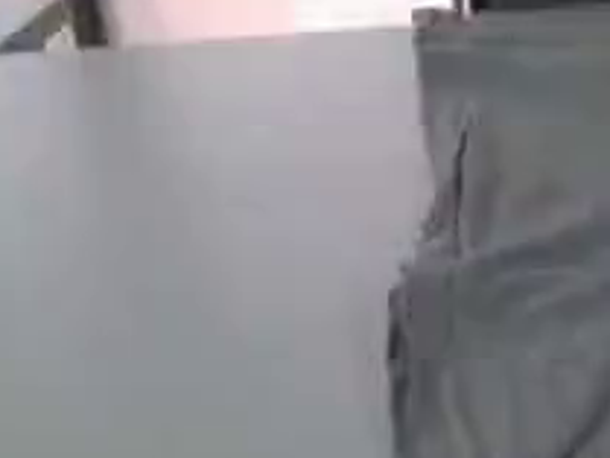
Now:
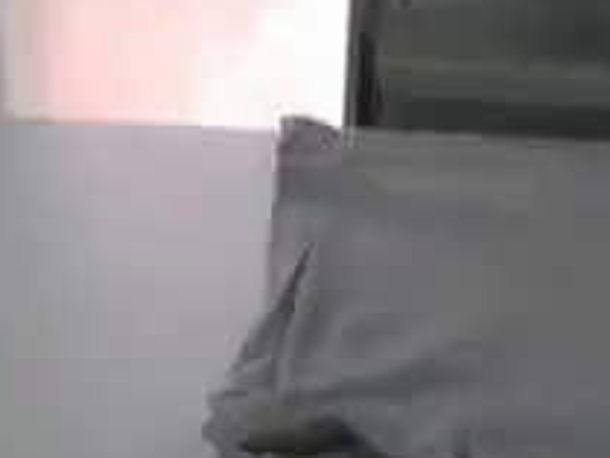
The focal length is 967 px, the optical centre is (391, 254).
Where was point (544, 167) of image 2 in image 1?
out of view
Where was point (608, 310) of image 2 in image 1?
out of view
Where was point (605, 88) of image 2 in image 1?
out of view
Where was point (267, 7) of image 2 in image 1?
out of view
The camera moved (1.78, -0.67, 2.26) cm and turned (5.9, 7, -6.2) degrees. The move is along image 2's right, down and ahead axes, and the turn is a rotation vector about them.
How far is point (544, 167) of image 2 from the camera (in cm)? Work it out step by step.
Match in image 1: out of view, so can't triangulate
Depth: about 57.0 cm
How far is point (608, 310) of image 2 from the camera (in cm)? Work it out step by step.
Match in image 1: out of view, so can't triangulate
Depth: about 39.8 cm
